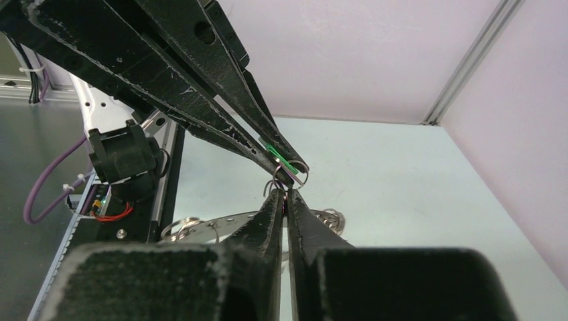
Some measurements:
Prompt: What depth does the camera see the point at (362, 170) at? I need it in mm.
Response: Looks like 648 millimetres.

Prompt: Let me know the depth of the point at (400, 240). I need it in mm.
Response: 536 millimetres.

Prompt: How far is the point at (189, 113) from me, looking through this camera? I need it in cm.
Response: Roughly 12.7 centimetres from the viewpoint.

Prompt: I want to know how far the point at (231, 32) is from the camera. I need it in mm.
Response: Roughly 161 millimetres from the viewpoint.

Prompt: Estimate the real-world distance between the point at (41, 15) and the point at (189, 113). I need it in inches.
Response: Approximately 2.2 inches.

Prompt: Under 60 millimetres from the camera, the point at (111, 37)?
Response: no

